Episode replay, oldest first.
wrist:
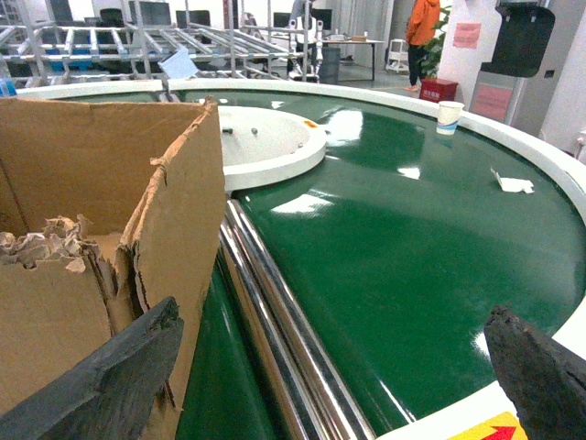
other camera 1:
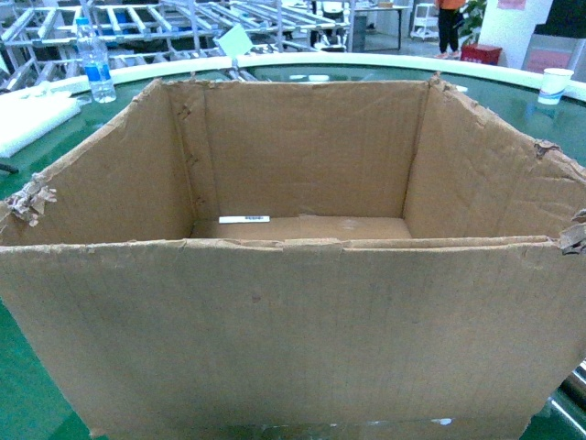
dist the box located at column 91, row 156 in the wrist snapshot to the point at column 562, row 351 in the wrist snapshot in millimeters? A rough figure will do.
510

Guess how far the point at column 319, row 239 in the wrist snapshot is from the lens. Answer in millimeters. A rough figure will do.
574

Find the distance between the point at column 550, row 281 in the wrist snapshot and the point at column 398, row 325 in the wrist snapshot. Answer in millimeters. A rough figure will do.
261

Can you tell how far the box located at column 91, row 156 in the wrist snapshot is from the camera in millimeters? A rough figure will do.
459

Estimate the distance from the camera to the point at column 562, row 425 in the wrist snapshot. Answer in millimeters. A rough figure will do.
74

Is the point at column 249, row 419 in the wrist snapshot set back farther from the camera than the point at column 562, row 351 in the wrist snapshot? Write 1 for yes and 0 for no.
1

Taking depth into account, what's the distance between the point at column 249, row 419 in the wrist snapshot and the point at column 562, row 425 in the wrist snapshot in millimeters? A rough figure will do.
281

